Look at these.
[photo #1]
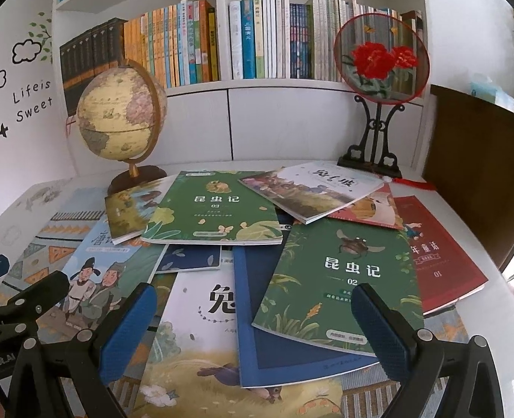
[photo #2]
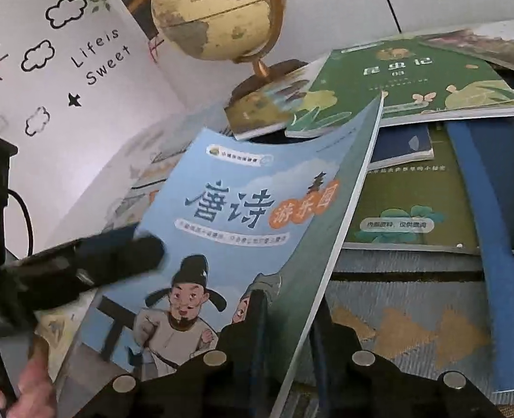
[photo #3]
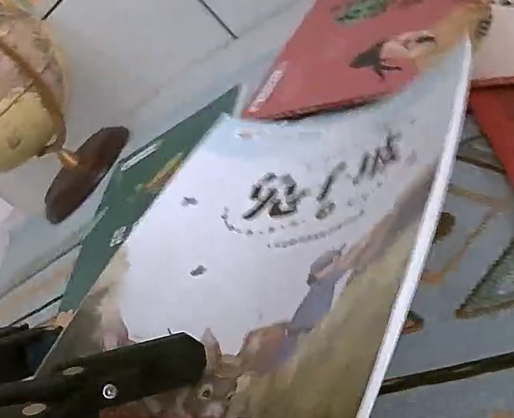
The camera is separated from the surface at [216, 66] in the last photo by 19.6 in.
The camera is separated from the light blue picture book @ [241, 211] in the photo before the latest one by 7.3 in.
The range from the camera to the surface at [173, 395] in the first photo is 5.2 in.
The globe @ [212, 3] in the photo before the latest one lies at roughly 11.4 in from the camera.
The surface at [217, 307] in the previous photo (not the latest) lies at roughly 6.2 in from the camera.
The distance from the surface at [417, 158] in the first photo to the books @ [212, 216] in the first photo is 22.4 in.
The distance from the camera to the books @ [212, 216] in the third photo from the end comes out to 12.0 in.
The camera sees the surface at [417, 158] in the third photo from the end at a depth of 20.4 in.
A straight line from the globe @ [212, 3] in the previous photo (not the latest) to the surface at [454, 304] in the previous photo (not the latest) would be 14.4 in long.
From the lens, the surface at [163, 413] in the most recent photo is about 6.5 in away.
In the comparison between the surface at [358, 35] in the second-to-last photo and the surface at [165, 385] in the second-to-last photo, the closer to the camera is the surface at [165, 385] in the second-to-last photo.
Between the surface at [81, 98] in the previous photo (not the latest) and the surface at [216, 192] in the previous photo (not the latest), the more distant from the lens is the surface at [81, 98] in the previous photo (not the latest).
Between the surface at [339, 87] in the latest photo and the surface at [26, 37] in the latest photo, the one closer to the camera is the surface at [339, 87] in the latest photo.
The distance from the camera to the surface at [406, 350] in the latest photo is 6.5 in.
